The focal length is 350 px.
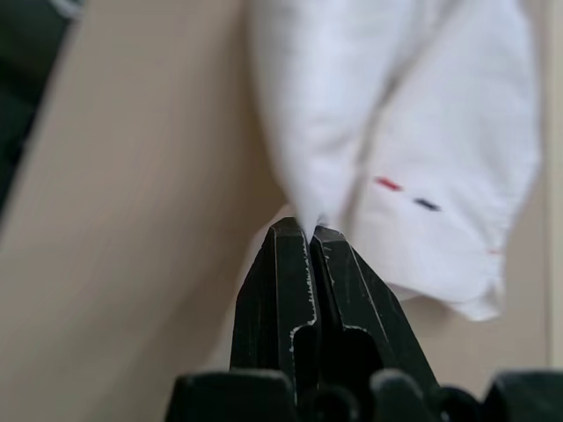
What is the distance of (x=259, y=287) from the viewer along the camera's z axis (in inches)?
2.59

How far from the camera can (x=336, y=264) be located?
0.07 meters

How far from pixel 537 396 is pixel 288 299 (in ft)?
0.12

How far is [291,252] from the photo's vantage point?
71mm

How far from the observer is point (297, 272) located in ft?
0.22

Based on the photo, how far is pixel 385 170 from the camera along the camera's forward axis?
14.6 cm

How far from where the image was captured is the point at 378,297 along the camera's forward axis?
6.5 centimetres

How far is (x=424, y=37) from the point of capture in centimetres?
16.7

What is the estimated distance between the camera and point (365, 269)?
2.74 inches

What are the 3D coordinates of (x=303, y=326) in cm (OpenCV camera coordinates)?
(0.4, 1.9, 5.7)

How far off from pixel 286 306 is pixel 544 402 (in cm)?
3.9

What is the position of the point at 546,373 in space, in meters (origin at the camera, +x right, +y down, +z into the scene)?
(0.039, 0.024, 0.050)

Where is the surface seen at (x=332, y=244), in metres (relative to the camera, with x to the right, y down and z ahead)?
(0.012, 0.007, 0.074)

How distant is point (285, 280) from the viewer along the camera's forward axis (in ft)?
0.21
